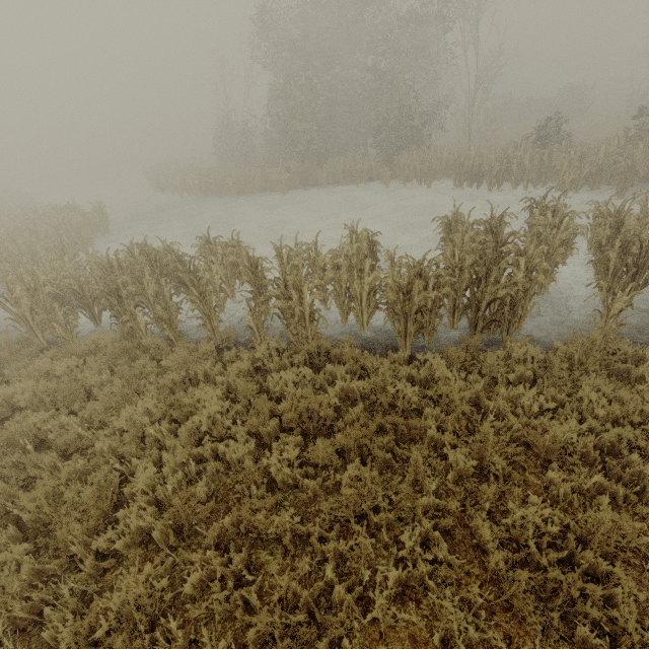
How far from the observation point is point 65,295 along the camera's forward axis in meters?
9.89

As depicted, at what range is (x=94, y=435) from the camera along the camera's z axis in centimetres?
589

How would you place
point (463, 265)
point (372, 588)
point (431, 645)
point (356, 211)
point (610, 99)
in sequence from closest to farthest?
point (431, 645) → point (372, 588) → point (463, 265) → point (356, 211) → point (610, 99)

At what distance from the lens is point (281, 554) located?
3.88 meters

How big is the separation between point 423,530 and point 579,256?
9644 millimetres

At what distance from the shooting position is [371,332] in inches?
298

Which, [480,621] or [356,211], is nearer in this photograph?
[480,621]

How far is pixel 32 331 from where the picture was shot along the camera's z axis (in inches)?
340

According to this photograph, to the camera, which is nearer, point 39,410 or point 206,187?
point 39,410

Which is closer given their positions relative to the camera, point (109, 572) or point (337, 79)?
point (109, 572)

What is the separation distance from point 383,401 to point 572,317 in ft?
16.3

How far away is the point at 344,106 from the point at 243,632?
95.7ft

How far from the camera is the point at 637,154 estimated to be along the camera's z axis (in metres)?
13.2

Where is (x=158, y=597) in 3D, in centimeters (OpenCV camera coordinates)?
(-179, 295, 350)

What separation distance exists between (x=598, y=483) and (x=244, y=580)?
4364 mm

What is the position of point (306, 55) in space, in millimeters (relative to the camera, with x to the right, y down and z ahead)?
(-1279, -19407, 23391)

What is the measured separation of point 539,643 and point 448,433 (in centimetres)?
220

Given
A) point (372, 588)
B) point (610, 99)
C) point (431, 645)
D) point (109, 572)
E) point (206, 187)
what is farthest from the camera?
point (610, 99)

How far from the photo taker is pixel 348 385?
18.9 ft

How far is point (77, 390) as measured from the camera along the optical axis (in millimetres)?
6359

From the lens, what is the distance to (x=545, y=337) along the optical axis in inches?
259

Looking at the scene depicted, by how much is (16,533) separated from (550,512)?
677 centimetres

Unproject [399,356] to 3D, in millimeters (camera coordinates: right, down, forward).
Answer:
(1411, 605, 6145)
